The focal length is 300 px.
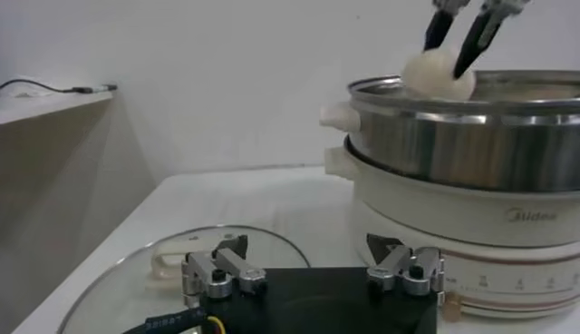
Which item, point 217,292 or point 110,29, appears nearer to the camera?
point 217,292

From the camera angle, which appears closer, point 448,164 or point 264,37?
point 448,164

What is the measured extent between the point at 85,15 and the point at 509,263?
0.820m

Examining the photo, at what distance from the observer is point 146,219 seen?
539 mm

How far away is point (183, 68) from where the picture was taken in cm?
64.9

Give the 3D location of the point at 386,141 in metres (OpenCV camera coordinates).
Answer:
(0.091, -0.028, 0.290)

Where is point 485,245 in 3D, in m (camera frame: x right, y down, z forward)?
(0.173, 0.068, 0.266)

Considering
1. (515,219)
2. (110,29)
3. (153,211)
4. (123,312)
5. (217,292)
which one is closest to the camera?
(217,292)

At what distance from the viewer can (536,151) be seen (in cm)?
22.2

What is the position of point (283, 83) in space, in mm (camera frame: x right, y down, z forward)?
(-21, -191, 659)

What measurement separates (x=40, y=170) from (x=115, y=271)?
528mm

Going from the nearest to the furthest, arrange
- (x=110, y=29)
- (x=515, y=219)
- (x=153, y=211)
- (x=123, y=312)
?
1. (x=515, y=219)
2. (x=123, y=312)
3. (x=153, y=211)
4. (x=110, y=29)

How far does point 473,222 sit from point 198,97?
59.3 centimetres

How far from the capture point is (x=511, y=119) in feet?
0.718

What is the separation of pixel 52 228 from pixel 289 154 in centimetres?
67.7

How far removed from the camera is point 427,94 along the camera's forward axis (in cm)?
31.8

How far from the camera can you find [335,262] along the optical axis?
0.399 meters

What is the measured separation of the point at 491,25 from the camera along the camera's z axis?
10.69 inches

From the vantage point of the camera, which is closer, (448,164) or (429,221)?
(448,164)

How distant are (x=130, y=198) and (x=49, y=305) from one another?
0.436 m

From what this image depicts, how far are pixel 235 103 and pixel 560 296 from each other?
615mm

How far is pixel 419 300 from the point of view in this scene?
147mm

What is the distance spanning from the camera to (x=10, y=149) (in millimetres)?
715
